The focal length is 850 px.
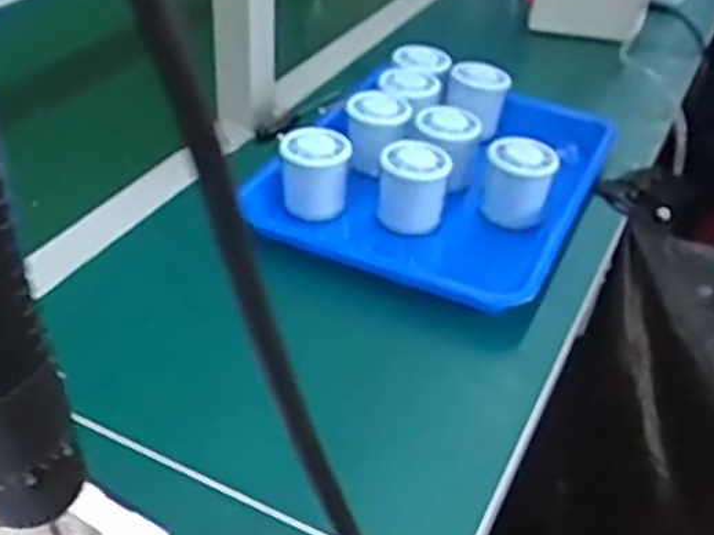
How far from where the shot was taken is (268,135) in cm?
80.3

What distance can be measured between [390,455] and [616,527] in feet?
1.100

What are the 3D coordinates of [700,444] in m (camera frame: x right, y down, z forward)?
(0.292, 0.151, 0.727)

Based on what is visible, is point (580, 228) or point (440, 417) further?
point (580, 228)

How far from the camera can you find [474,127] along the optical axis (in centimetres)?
73.6

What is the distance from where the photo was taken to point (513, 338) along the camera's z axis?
1.999ft

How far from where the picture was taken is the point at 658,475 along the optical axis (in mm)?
783

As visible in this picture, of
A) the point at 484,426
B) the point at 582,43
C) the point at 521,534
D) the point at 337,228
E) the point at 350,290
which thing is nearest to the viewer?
the point at 484,426

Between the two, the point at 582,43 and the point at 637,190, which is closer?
the point at 637,190

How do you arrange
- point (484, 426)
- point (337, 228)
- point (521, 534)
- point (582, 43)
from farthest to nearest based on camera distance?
1. point (582, 43)
2. point (521, 534)
3. point (337, 228)
4. point (484, 426)

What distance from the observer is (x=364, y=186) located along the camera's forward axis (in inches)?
29.31

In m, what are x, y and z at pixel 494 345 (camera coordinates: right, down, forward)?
(0.097, 0.055, 0.603)

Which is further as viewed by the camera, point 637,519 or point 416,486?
point 637,519

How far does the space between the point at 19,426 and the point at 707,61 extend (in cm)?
125.8

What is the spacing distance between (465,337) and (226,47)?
358 mm

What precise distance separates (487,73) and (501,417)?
38.5cm

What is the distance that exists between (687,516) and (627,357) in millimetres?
150

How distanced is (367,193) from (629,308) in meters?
0.249

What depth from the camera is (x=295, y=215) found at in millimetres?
706

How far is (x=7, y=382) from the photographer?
0.223 meters

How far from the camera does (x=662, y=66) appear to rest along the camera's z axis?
1.083m

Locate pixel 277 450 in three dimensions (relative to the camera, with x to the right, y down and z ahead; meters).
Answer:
(-0.056, 0.128, 0.596)

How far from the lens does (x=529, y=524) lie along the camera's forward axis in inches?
31.96
